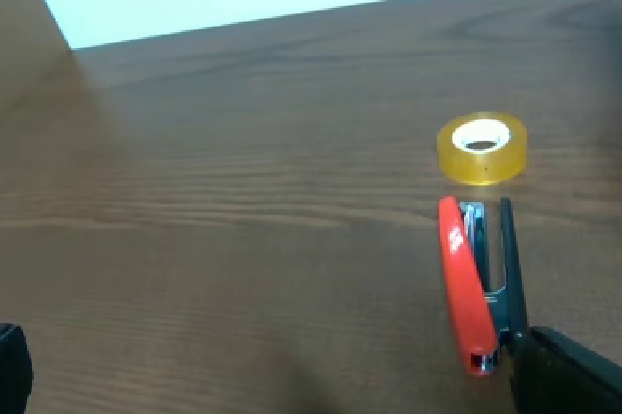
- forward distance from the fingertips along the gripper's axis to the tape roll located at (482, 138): 24.6 cm.
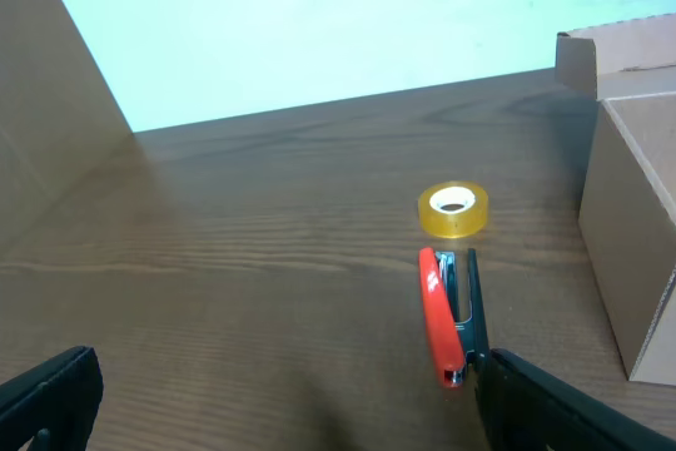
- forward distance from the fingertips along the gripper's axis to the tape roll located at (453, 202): 24.6 cm.
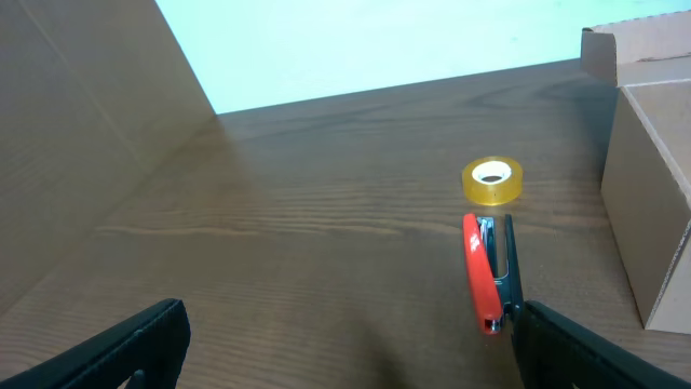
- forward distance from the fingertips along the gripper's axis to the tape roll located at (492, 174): 24.6 cm.
